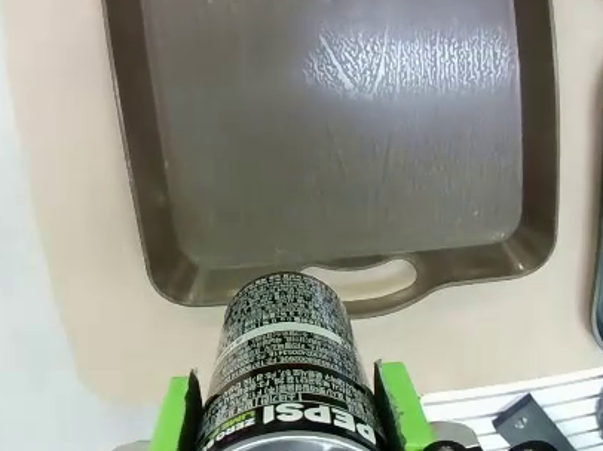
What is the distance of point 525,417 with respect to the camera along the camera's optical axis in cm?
59.9

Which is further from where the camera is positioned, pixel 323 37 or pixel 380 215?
pixel 380 215

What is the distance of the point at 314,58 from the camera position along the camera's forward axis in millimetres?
340

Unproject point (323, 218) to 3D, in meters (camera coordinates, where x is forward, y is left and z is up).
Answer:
(0.374, -0.015, 0.005)

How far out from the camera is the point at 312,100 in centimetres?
34.8

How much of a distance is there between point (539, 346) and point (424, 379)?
10.1 centimetres

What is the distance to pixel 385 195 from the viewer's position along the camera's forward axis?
0.368 metres

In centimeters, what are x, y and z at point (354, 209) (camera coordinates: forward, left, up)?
(37.2, -3.7, 1.1)

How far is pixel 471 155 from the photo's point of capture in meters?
0.359

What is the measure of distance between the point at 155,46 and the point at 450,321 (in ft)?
0.961

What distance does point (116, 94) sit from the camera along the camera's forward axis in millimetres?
322

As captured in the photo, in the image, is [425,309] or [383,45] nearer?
[383,45]

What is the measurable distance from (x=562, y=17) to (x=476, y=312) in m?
0.228

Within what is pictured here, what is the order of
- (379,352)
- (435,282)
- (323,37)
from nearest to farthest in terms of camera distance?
(323,37) < (435,282) < (379,352)

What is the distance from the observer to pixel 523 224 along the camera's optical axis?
1.220 feet

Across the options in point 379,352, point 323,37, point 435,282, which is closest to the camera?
point 323,37

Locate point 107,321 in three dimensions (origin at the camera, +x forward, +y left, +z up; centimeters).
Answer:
(40.5, 15.4, -7.6)

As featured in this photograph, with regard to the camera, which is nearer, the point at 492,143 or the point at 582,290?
the point at 492,143

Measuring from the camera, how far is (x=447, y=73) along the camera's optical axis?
342mm

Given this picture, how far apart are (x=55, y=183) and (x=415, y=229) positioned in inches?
10.40

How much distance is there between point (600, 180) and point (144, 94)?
33.6 centimetres

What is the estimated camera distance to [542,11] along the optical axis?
0.313 meters

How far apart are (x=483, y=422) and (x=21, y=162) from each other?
0.574 meters
